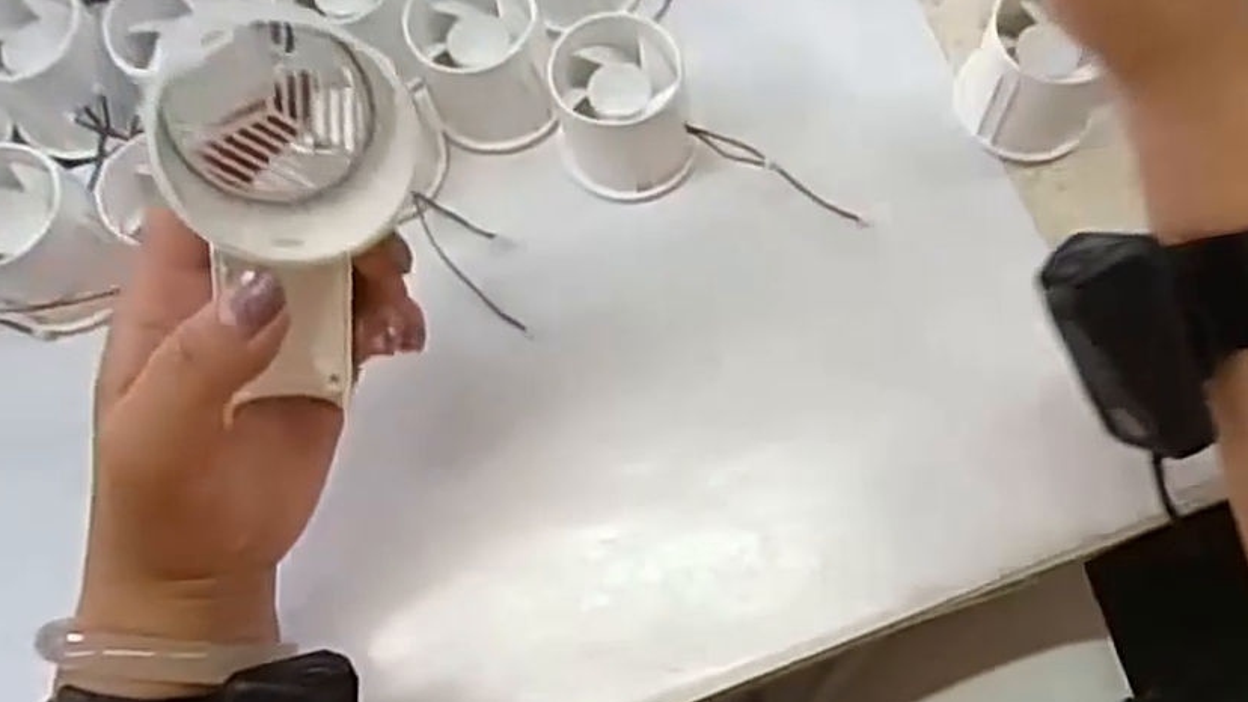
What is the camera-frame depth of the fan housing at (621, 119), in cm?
39.9
